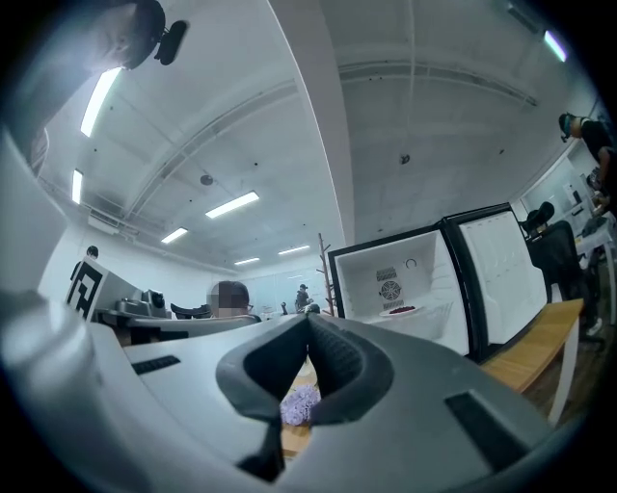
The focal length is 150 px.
Pick the farther one: the plate or point [339, 241]. Not visible? Then just say can't see it. Answer: point [339, 241]
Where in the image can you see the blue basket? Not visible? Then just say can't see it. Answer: can't see it
Which of point [390, 168] and point [179, 208] is at the greater distance from the camera? Answer: point [179, 208]
More than 4.3 feet between the camera and point [349, 220]? Reply YES or NO. Answer: YES
